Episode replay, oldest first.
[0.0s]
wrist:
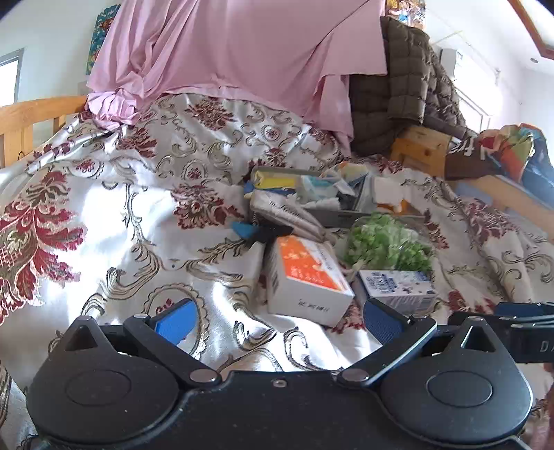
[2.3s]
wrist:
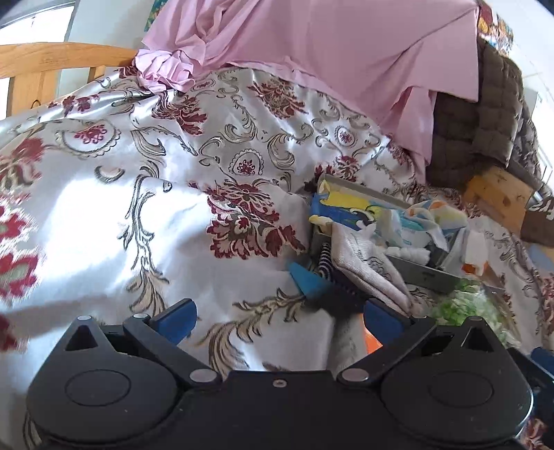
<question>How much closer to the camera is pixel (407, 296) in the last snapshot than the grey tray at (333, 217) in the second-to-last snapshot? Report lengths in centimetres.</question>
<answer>21.7 cm</answer>
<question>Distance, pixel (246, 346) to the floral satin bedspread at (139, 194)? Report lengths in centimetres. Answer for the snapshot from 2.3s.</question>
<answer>13.7 cm</answer>
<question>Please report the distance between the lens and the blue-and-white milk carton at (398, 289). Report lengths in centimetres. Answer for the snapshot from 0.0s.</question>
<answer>30.6 cm</answer>
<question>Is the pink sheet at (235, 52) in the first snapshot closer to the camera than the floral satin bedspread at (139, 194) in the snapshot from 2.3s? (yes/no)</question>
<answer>no</answer>
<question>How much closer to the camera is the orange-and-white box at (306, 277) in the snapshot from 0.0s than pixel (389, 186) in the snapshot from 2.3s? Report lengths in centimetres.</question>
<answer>33.7 cm</answer>
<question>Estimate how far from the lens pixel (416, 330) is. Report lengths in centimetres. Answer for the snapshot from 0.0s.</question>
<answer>8.1 cm</answer>
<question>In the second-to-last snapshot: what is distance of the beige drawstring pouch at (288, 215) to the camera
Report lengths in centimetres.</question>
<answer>33.5 cm</answer>
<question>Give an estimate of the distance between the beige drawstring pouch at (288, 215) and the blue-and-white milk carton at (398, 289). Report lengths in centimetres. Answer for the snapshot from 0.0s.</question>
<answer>17.5 cm</answer>
